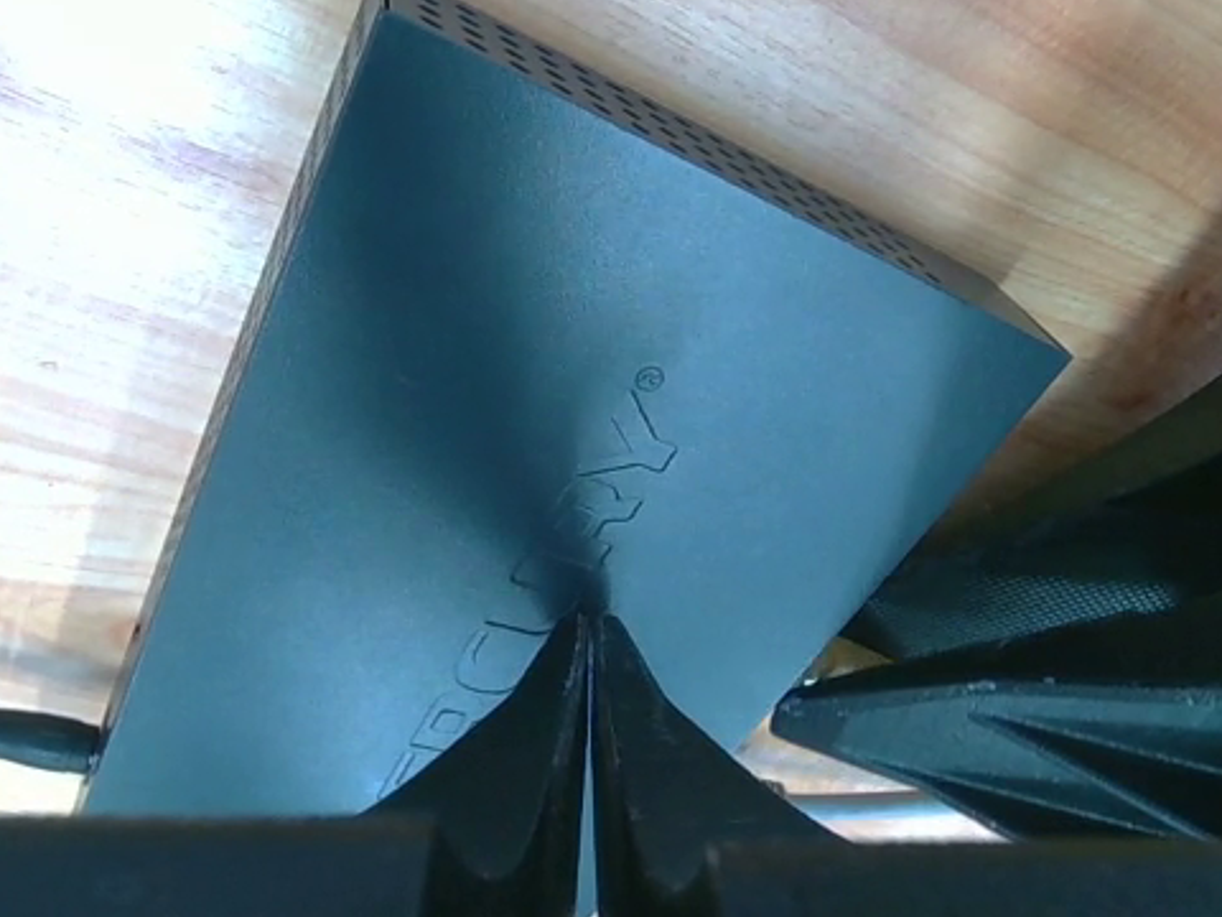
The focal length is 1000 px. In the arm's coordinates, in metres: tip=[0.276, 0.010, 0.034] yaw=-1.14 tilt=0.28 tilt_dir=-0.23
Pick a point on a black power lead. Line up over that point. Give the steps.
Black power lead: pixel (49, 742)
Spot straight below the gripper: (562, 530)
Offset right in the image ≈ -0.085 m
Offset up in the image ≈ -0.020 m
Image right, in the arm's axes = (cos(yaw), sin(yaw)) = (cos(-1.14), sin(-1.14)) = (0.418, -0.909)
Image up, in the arm's axes = (-sin(yaw), cos(yaw)) = (0.909, 0.418)
Move = offset right × image right + offset up × image up = -0.085 × (0.418, -0.909) + (-0.020) × (0.909, 0.418) = (-0.054, 0.069) m
New position = tip + move = (0.276, 0.010) + (-0.054, 0.069) = (0.222, 0.079) m
Distance to move = √((-0.054)² + 0.069²) = 0.088 m
Already lined up (within 0.02 m)? 0.088 ≥ 0.02, so no
